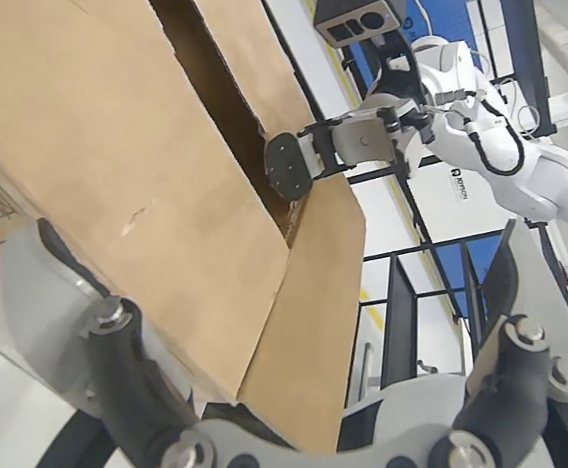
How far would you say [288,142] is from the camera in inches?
12.62

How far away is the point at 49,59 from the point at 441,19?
3157 mm

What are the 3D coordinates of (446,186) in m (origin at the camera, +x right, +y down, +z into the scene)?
(1.585, -0.457, 3.522)

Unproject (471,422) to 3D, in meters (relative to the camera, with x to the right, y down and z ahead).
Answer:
(0.032, 0.033, 0.063)

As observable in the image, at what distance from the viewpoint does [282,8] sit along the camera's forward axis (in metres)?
2.496

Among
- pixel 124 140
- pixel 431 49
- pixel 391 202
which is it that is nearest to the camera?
pixel 124 140

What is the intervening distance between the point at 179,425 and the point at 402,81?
34.4 centimetres

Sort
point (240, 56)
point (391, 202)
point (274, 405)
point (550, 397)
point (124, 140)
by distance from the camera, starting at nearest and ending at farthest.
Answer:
point (550, 397), point (124, 140), point (274, 405), point (240, 56), point (391, 202)

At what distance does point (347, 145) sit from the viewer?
320 millimetres

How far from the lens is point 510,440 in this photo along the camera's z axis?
0.193ft

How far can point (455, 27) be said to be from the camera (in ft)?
8.576

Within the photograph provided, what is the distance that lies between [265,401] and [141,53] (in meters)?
0.214

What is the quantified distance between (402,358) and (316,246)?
4.789 ft

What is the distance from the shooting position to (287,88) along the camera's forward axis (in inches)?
14.60

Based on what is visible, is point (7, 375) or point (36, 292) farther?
point (7, 375)

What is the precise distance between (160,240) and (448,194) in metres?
3.802

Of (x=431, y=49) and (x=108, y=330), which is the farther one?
(x=431, y=49)

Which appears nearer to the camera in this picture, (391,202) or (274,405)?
(274,405)

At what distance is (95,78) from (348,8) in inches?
7.34

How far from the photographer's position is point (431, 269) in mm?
4042

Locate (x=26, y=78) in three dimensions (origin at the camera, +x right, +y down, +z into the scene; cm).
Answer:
(-10.3, -6.2, 15.3)

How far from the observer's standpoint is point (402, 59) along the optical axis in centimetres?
32.5

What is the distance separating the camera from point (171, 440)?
0.219 feet
